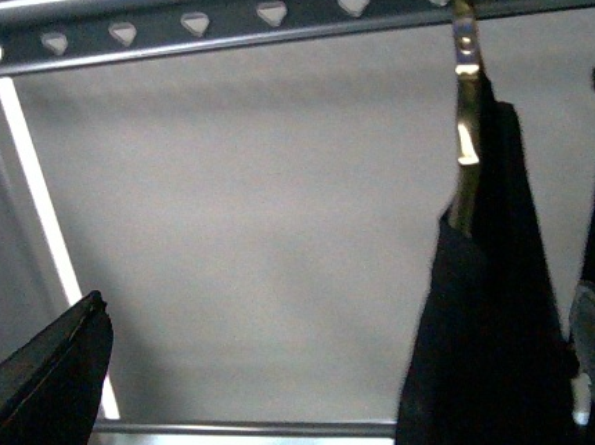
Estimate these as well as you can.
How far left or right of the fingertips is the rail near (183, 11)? Left: 7.3 cm
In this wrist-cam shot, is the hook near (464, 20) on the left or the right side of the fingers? Right
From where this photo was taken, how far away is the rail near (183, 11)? 36.1 cm
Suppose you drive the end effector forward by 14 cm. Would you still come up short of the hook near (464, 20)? Yes
